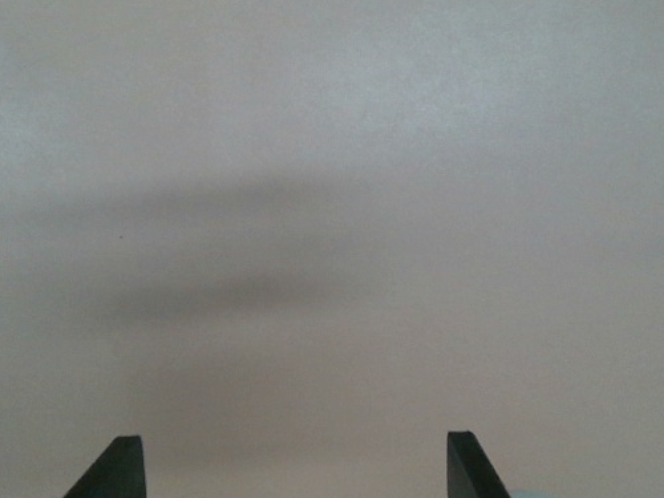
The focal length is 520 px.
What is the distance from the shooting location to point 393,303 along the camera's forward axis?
1.825 feet

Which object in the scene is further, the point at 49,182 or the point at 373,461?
the point at 373,461

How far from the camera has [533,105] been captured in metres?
0.509

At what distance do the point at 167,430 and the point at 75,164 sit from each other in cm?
31.6

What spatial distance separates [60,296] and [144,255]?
108 millimetres

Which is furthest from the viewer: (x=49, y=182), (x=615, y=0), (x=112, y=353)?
(x=112, y=353)

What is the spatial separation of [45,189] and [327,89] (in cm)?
31.2

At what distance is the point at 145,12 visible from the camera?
0.498 m

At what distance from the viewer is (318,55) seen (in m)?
0.504

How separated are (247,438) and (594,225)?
1.477ft

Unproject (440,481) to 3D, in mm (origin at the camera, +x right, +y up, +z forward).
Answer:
(128, -274, 601)

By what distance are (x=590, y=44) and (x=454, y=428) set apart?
429mm

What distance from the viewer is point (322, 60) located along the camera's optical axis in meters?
0.504

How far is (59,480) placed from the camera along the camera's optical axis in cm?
61.2

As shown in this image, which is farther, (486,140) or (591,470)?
(591,470)

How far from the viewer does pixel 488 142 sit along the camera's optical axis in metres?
0.518

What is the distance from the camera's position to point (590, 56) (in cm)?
49.8

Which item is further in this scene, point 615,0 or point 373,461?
point 373,461

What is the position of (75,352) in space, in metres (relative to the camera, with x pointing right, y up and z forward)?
(-0.290, -0.117, 0.576)

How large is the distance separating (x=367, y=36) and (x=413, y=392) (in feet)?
1.250

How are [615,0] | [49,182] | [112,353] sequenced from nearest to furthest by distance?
[615,0] → [49,182] → [112,353]

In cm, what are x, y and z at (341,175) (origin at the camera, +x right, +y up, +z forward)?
(1.0, 7.5, 52.9)

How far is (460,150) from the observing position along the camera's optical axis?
0.520 meters
